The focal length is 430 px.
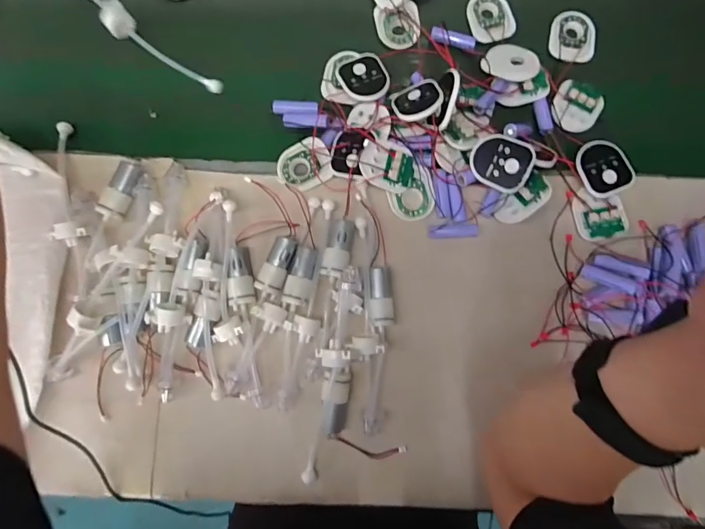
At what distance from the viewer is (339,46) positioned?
24.34 inches

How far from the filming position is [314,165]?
449 millimetres

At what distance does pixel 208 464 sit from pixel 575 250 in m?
0.432

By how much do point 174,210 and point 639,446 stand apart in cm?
43.5

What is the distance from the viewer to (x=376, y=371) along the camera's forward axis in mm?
429

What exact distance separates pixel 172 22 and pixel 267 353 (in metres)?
0.448

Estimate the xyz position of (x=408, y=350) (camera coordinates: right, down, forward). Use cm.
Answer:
(5.7, 8.7, 43.6)

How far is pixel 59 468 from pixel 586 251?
1.835ft

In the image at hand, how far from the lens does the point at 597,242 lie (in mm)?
434

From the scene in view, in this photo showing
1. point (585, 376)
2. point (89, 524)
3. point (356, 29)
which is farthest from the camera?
point (89, 524)

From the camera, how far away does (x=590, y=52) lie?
475 millimetres

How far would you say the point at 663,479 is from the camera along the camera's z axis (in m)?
0.419

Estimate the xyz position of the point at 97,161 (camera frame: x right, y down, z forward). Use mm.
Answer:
(-274, -111, 467)

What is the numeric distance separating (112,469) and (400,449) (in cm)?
29.0

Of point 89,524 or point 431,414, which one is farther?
point 89,524

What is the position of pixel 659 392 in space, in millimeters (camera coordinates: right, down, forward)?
(162, 67, 224)

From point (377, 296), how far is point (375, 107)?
19.9 centimetres

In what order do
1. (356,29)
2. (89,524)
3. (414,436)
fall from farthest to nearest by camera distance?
1. (89,524)
2. (356,29)
3. (414,436)

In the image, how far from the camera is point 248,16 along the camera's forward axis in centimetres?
59.3

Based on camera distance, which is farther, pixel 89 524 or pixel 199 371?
pixel 89 524

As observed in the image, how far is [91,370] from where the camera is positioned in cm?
45.5

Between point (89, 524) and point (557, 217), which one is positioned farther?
point (89, 524)

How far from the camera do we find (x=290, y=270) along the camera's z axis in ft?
1.433
